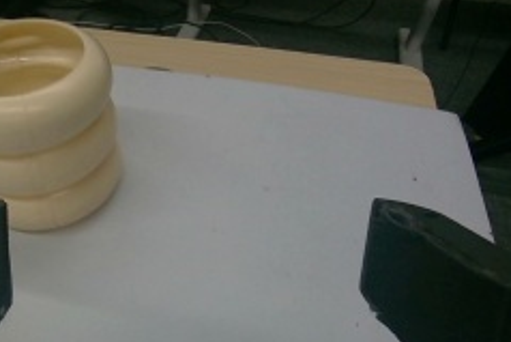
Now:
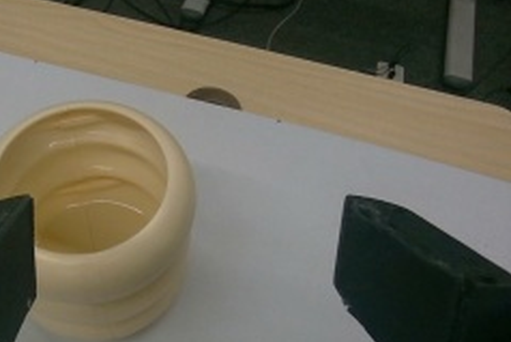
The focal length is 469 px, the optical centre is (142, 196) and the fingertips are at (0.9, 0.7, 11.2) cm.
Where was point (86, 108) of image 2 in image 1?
[26, 26]
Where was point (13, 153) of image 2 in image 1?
out of view
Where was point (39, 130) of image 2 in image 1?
out of view
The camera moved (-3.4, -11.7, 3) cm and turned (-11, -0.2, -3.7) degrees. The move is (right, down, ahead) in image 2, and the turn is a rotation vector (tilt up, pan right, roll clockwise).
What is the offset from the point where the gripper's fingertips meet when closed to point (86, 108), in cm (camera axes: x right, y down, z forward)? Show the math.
Match in image 1: (26, 26)
Lens distortion: small
Without the rotation = (26, 26) rotated by (11, 0.2, 3.7) degrees = (32, -93)
Shift in y = -93 − 108 = -201 px
Pixels from centre = -93 − 196 = -289 px
Depth = (focal length × move down − pixels from centre × move ahead) ÷ shift = (469 × (-11.7) − (-289) × 3) ÷ (-201) = (-5487.3 − (-867)) ÷ (-201) = -4620.3 ÷ (-201) = 23.0 cm
Right of the camera = (x − centre x) × depth ÷ focal length = (86 − 142) × 23.0 ÷ 469 = -2.7 cm
Down from the camera = (y − centre y) × depth ÷ focal length = (108 − 196) × 23.0 ÷ 469 = -4.3 cm
From the fingertips = (right, down, depth) − fingertips = (-2.7, -4.3, 23.0) − (0.9, 0.7, 11.2) = (-3.6, -5.0, 11.8) cm
Between the fingers? no
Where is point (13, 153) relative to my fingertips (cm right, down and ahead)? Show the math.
Match in image 1: out of view, so can't triangulate
Estimated depth ≈ 21.8 cm
Right of the camera = (x − centre x) × depth ÷ focal length = (13 − 142) × 21.8 ÷ 469 = -6.0 cm
Down from the camera = (y − centre y) × depth ÷ focal length = (153 − 196) × 21.8 ÷ 469 = -2.0 cm
From the fingertips = (right, down, depth) − fingertips = (-6.0, -2.0, 21.8) − (0.9, 0.7, 11.2) = (-6.9, -2.7, 10.6) cm
Between the fingers? no
